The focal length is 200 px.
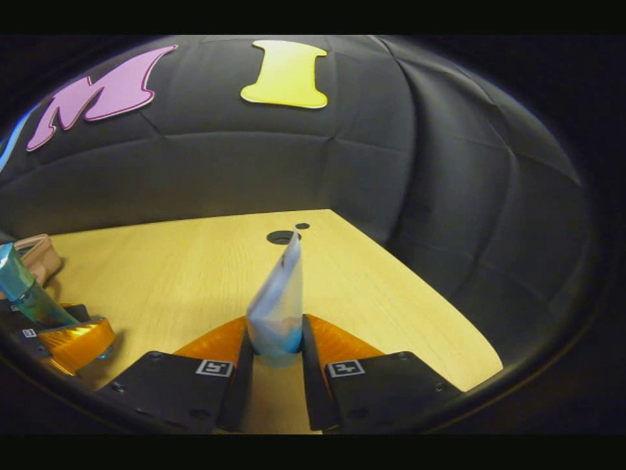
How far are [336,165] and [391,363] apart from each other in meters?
0.468

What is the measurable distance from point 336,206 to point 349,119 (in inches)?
10.98

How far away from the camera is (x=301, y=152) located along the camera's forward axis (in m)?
0.405

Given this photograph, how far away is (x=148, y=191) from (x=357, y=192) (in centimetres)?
53.3

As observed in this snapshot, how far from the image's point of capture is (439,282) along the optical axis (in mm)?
548

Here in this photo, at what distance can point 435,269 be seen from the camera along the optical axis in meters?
0.557

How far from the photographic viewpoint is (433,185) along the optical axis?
500 mm

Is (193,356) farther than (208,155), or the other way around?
(208,155)

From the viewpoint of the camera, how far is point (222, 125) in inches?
11.74

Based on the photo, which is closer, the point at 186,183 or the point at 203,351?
the point at 203,351

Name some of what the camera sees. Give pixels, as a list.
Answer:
- white-to-blue tube (280, 307)

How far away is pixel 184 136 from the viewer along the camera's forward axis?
27.9 centimetres

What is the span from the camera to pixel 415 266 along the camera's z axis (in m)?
0.620

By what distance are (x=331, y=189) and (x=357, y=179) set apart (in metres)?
0.080

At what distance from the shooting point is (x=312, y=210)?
52.1cm

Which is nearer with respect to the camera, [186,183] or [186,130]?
[186,130]

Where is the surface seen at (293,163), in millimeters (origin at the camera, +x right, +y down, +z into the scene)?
(-37, -183, 417)

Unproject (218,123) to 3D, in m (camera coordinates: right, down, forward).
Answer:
(-0.169, -0.259, 0.293)
